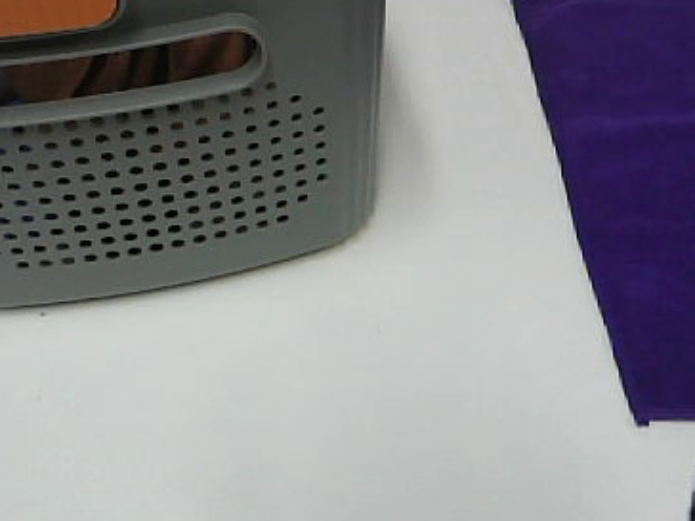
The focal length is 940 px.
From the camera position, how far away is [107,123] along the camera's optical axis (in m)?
0.38

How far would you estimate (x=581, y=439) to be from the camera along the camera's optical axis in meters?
0.41

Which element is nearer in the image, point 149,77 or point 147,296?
point 149,77

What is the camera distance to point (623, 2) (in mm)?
616

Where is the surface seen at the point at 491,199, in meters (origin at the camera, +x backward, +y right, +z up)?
(-0.506, 0.077, 0.033)

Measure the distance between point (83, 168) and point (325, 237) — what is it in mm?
132

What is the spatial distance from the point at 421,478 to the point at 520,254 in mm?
136

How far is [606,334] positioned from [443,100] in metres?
0.19

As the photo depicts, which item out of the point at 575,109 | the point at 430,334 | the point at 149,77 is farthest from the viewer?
the point at 575,109

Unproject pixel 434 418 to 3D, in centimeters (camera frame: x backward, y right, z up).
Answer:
(-41.8, 3.8, -7.0)

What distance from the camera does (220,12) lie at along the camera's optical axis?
1.158 feet

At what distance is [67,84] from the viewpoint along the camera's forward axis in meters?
0.37

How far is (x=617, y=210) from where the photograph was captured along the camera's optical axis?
49.5 centimetres

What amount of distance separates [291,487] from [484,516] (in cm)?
8.1

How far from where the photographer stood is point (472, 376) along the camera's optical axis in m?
0.43

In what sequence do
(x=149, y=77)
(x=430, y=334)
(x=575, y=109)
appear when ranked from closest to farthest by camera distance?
(x=149, y=77)
(x=430, y=334)
(x=575, y=109)

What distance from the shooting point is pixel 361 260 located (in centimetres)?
48.2

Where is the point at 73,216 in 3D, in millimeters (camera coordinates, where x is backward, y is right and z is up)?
(-419, -123, 20)

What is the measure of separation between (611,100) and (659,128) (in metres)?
0.04

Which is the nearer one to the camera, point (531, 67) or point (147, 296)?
point (147, 296)

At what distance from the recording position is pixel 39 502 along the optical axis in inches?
15.67

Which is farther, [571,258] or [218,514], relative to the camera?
[571,258]
